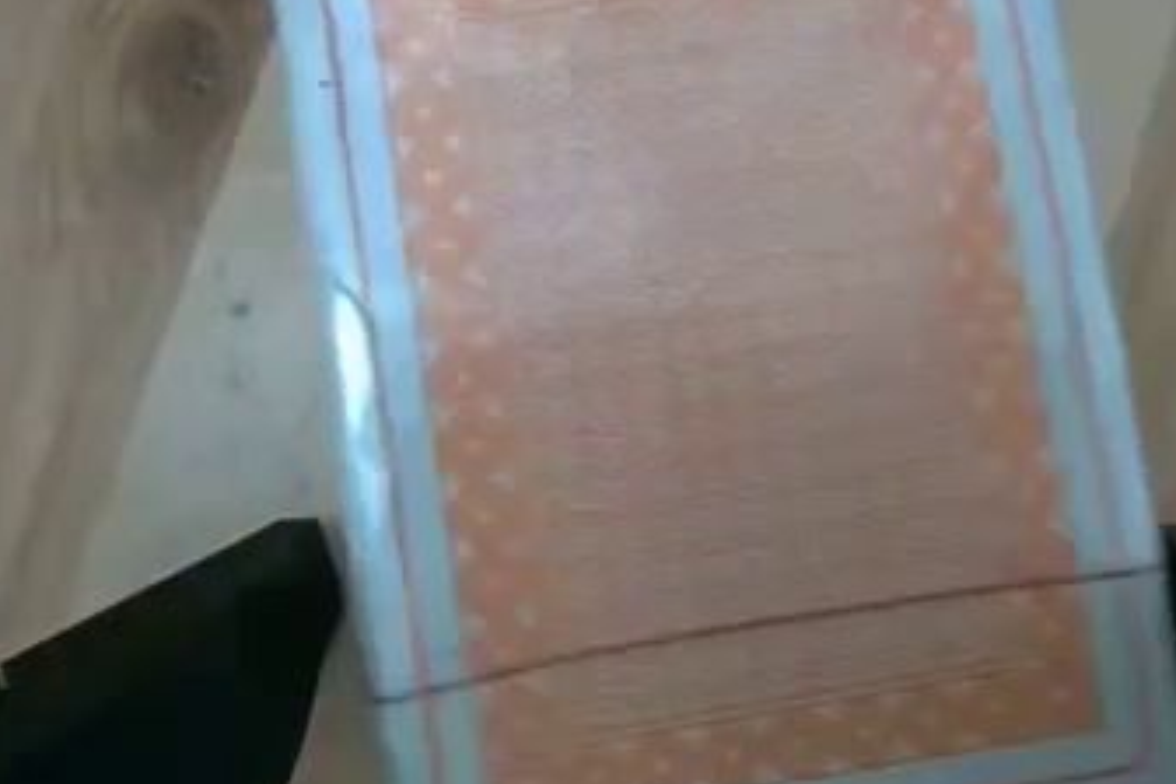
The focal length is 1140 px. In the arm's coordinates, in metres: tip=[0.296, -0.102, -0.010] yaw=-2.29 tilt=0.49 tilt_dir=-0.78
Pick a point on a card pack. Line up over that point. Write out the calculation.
Card pack: pixel (729, 302)
Going straight down, the gripper lands at: (738, 582)
Error right in the picture ~ -0.002 m
Error up in the picture ~ 0.024 m
Picture right, in the arm's axes = (cos(yaw), sin(yaw)) = (cos(-2.29), sin(-2.29)) = (-0.659, -0.752)
Picture up, in the arm's axes = (-sin(yaw), cos(yaw)) = (0.752, -0.659)
Move = error right * picture right + error up * picture up = -0.002 * (-0.659, -0.752) + 0.024 * (0.752, -0.659) = (0.019, -0.014) m
Target = tip + move = (0.296, -0.102) + (0.019, -0.014) = (0.315, -0.116) m
Length of the move = sqrt(0.019**2 + (-0.014)**2) = 0.024 m
Already lined up (within 0.02 m)? 0.024 >= 0.02, so no
